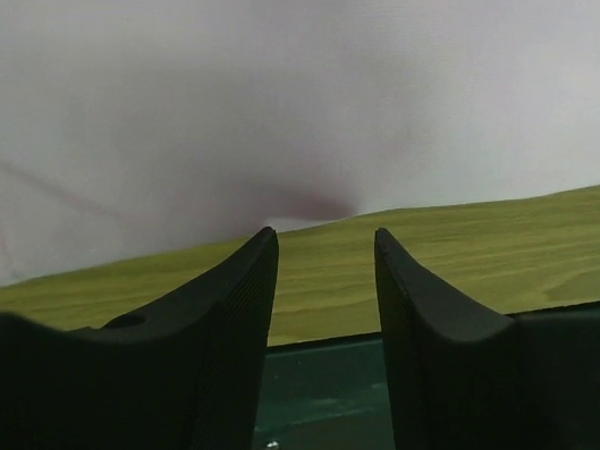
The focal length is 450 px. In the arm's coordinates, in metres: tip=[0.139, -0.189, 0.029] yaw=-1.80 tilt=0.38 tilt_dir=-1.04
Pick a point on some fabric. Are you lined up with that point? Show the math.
Fabric: at (201, 73)
Spot straight below the gripper: (310, 206)
Error right in the image ≈ -0.029 m
Error up in the image ≈ 0.056 m
Image right, in the arm's axes = (cos(yaw), sin(yaw)) = (cos(-1.80), sin(-1.80)) = (-0.227, -0.974)
Image up, in the arm's axes = (-sin(yaw), cos(yaw)) = (0.974, -0.227)
Move = error right × image right + error up × image up = -0.029 × (-0.227, -0.974) + 0.056 × (0.974, -0.227) = (0.061, 0.016) m
New position = tip + move = (0.139, -0.189) + (0.061, 0.016) = (0.200, -0.173) m
Distance to move = √(0.061² + 0.016²) = 0.063 m
Lined up (within 0.02 m)? 0.063 ≥ 0.02, so no
